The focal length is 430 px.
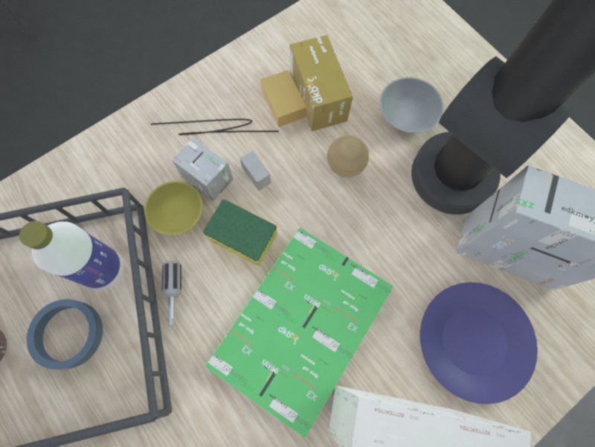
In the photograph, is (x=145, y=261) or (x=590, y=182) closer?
(x=145, y=261)

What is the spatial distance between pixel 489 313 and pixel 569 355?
127 mm

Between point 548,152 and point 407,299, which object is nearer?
point 407,299

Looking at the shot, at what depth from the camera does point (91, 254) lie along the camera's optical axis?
21.88 inches

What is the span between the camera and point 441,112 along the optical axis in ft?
2.367

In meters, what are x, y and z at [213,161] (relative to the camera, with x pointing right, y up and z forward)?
(-0.125, 0.093, 0.650)

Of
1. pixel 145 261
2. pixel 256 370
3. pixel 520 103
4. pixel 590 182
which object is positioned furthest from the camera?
pixel 590 182

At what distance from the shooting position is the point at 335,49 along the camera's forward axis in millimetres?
794

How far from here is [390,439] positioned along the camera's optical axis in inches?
15.71

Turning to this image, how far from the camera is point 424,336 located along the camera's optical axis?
62.5 cm

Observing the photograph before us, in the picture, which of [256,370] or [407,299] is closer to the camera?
[256,370]

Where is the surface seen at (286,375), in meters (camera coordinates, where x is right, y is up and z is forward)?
(-0.015, -0.211, 0.605)

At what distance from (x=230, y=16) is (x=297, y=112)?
142.2 centimetres

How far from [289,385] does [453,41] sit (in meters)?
0.666

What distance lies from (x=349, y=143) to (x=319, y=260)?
0.183 meters

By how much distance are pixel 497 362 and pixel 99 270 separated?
57.6 centimetres

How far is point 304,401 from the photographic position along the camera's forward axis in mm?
595

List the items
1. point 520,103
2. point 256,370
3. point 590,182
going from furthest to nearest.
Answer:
point 590,182
point 256,370
point 520,103

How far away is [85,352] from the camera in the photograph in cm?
60.2

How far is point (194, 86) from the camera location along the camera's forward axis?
765 mm

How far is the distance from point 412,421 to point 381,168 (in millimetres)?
421

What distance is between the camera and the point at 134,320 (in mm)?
640

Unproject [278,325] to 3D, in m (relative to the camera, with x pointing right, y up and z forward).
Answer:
(-0.027, -0.147, 0.625)
